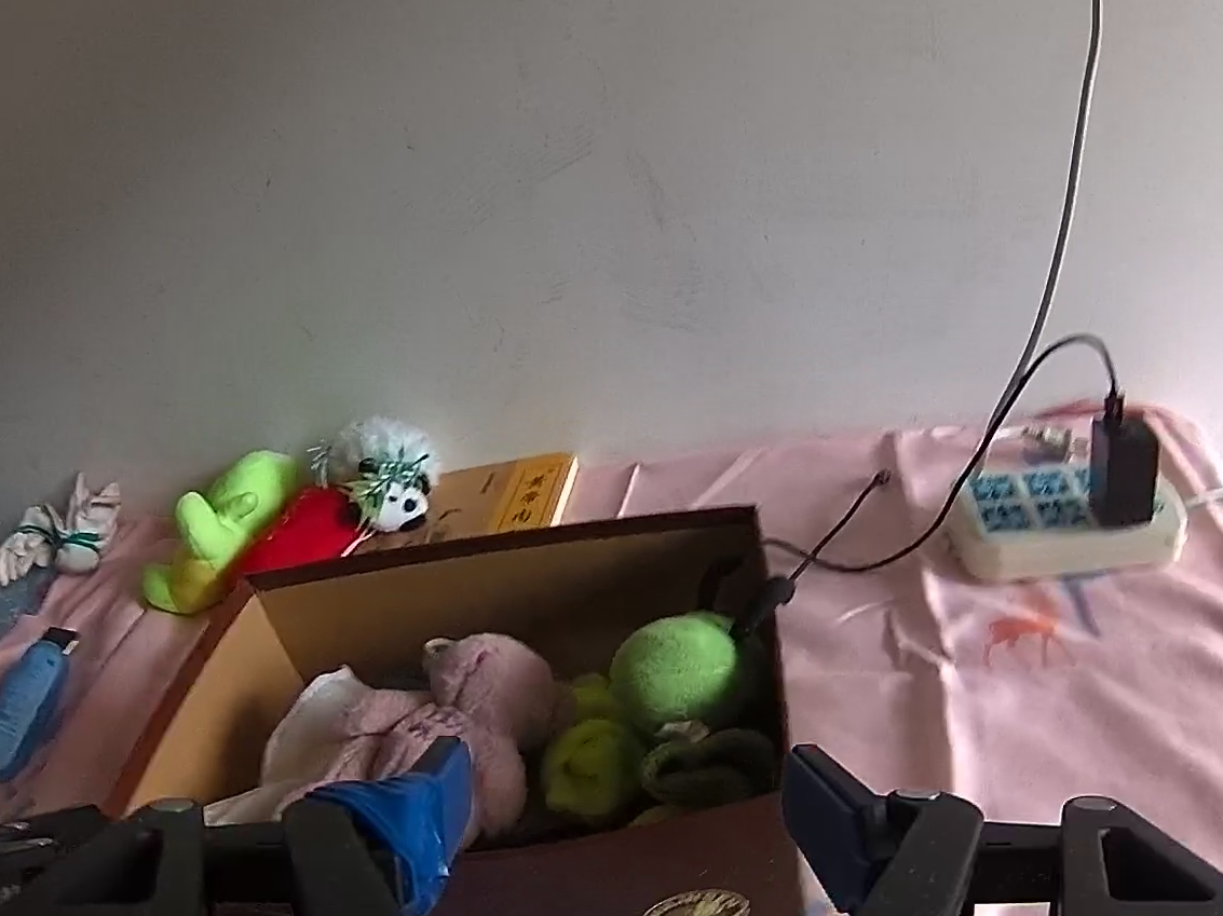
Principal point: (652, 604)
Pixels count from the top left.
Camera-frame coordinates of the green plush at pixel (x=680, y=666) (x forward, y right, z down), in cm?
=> [32.2, 1.7, 4.3]
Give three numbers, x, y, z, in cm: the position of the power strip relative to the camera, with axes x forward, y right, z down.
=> [48.7, 24.9, -2.3]
